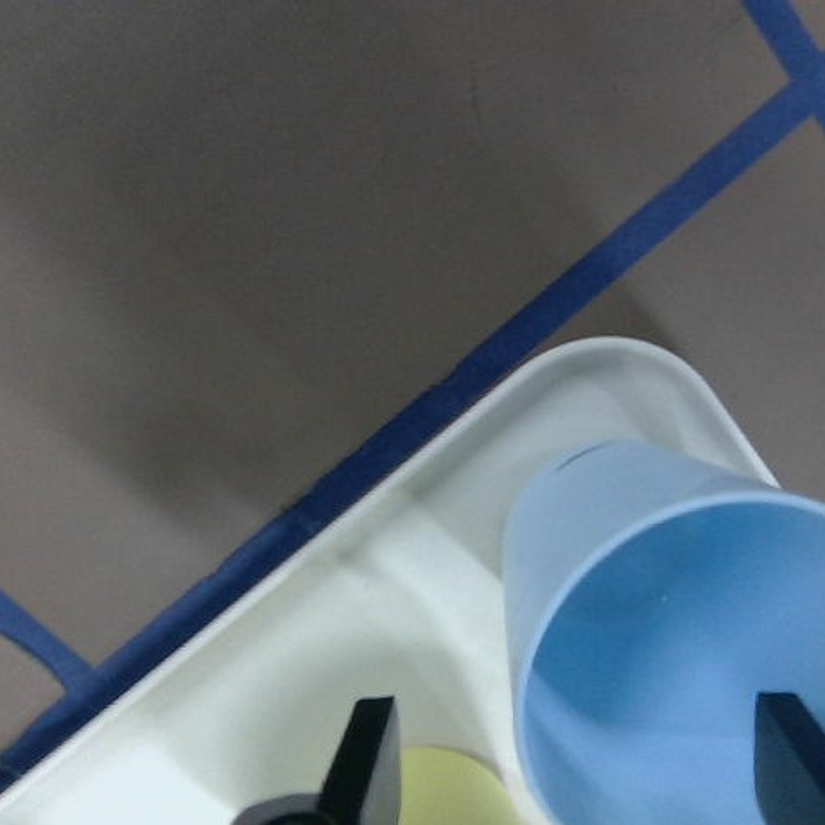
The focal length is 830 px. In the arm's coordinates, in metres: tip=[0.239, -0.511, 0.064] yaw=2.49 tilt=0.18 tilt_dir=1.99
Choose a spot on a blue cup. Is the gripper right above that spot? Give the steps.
Blue cup: pixel (678, 587)
Where the gripper would land: (554, 683)
Offset right in the image ≈ 0.040 m
Offset up in the image ≈ 0.005 m
Image right, in the arm's axes = (cos(yaw), sin(yaw)) = (cos(2.49), sin(2.49)) = (-0.795, 0.606)
Image up, in the arm's axes = (-sin(yaw), cos(yaw)) = (-0.606, -0.795)
Move = offset right · image right + offset up · image up = 0.040 · (-0.795, 0.606) + 0.005 · (-0.606, -0.795) = (-0.035, 0.020) m
New position = tip + move = (0.239, -0.511) + (-0.035, 0.020) = (0.204, -0.491) m
Distance to move = √((-0.035)² + 0.020²) = 0.040 m
Lined up (within 0.02 m)? 0.040 ≥ 0.02, so no
